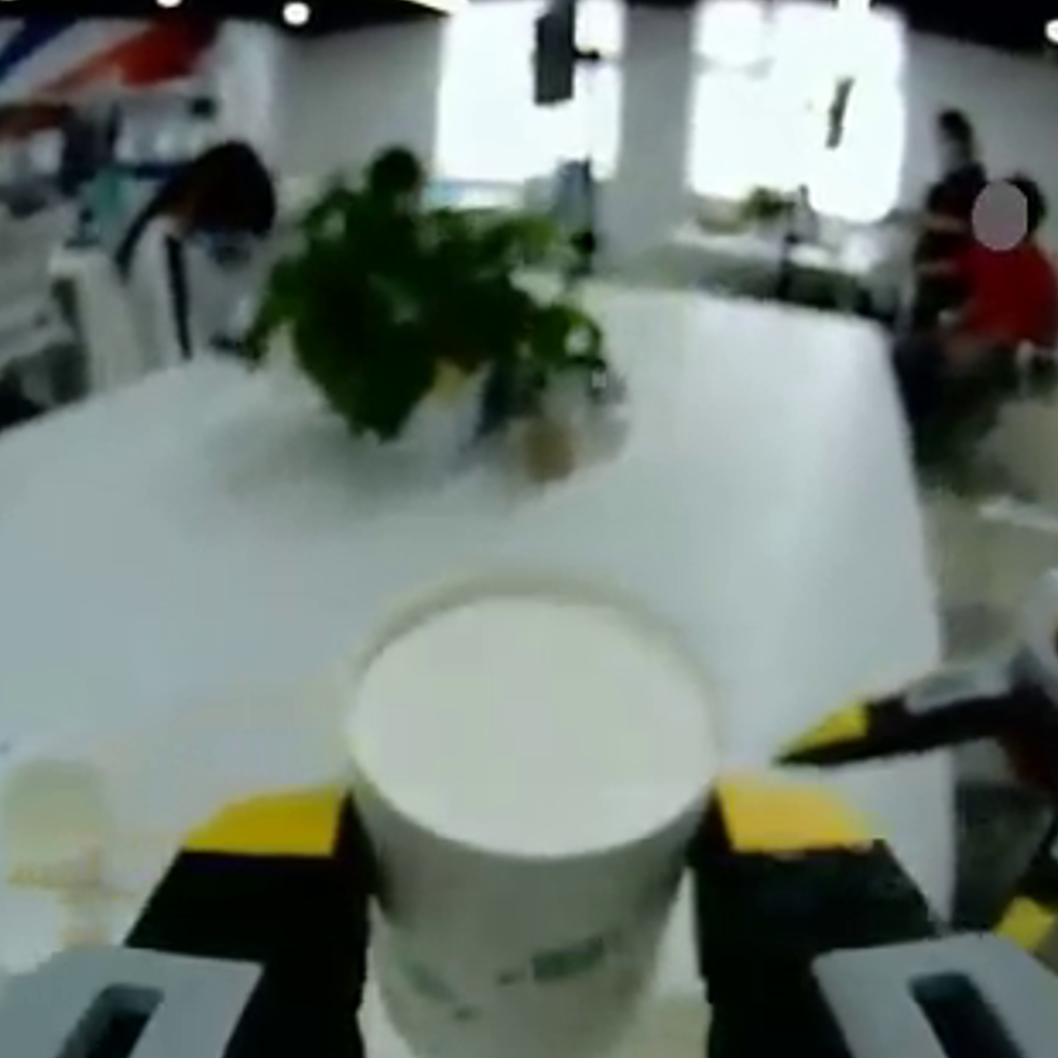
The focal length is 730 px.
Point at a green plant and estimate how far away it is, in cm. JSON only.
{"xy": [402, 299], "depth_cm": 67.4}
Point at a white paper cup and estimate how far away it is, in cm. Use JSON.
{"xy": [529, 720], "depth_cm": 9.1}
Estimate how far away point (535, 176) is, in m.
5.208
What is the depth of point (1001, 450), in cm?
309.0
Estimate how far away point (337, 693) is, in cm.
48.9
